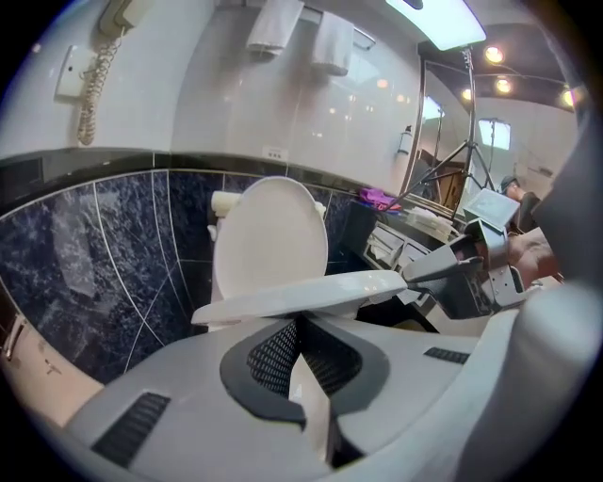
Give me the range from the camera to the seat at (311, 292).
9.2 cm

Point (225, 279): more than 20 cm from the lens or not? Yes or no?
yes

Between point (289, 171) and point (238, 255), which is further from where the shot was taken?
point (289, 171)

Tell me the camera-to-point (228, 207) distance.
45.3 cm

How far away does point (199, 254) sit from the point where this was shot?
58.2 cm

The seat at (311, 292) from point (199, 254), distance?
68.1 cm

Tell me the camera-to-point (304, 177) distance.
56.8 cm

